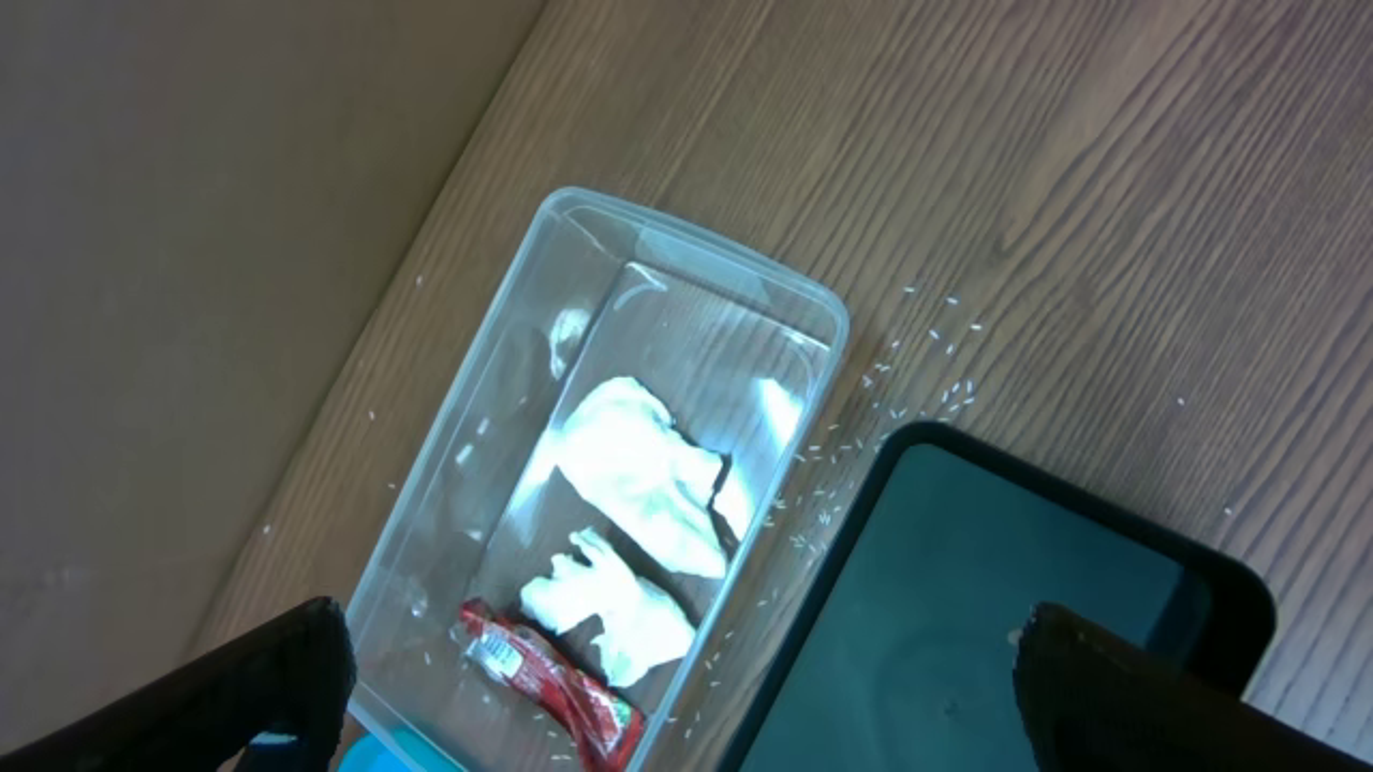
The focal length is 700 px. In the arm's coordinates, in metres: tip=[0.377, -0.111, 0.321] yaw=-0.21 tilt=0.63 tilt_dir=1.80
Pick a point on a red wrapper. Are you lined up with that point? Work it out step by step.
Red wrapper: at (511, 652)
Going straight down, the gripper lands at: (846, 515)
Error right in the image ≈ -0.207 m
Error up in the image ≈ -0.090 m
Image right, in the arm's axes = (cos(yaw), sin(yaw)) = (cos(-0.21), sin(-0.21)) = (0.978, -0.208)
Image up, in the arm's axes = (-sin(yaw), cos(yaw)) = (0.208, 0.978)
Move = error right * image right + error up * image up = -0.207 * (0.978, -0.208) + (-0.090) * (0.208, 0.978) = (-0.221, -0.045) m
Target = tip + move = (0.377, -0.111) + (-0.221, -0.045) = (0.156, -0.156) m
Length of the move = sqrt((-0.221)^2 + (-0.045)^2) = 0.226 m
Lined up (within 0.02 m)? 0.226 >= 0.02, so no
